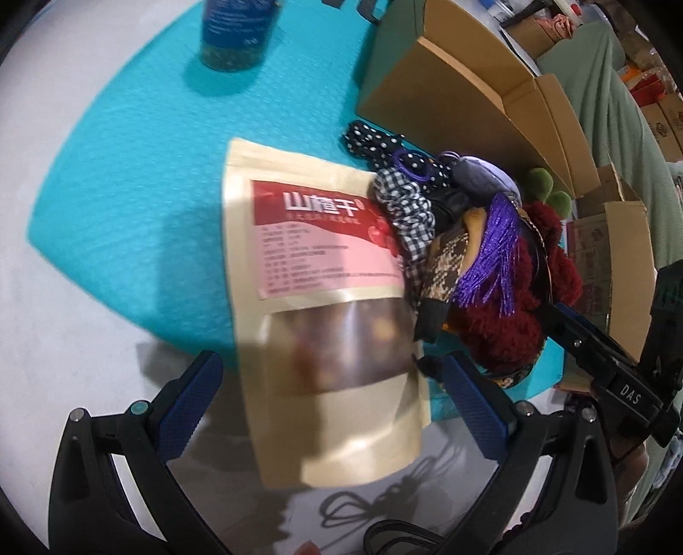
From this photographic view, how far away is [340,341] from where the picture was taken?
11.4cm

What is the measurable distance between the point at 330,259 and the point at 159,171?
0.400 ft

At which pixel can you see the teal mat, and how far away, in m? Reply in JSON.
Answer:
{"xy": [127, 179], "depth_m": 0.121}

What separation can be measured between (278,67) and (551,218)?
261 mm

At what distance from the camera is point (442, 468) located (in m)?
0.200

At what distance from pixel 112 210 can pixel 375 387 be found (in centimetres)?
18.0

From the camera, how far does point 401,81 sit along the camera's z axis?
0.136 metres

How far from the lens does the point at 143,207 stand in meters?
0.125

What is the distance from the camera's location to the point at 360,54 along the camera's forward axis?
0.201 meters

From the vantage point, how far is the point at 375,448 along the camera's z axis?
0.336 ft

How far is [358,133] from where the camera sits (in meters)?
0.162

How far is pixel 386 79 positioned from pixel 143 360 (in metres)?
0.232

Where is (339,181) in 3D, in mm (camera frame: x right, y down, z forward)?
(3, -57, 155)

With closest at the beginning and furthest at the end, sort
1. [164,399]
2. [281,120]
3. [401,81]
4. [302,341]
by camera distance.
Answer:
[164,399], [302,341], [401,81], [281,120]

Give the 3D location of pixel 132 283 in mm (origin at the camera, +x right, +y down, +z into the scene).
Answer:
(-116, 5, 119)

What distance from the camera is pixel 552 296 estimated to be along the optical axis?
0.558 feet

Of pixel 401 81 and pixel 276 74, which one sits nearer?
pixel 401 81

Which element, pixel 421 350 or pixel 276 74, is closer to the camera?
pixel 421 350

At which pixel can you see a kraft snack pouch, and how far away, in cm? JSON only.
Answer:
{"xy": [324, 316], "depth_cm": 11.6}
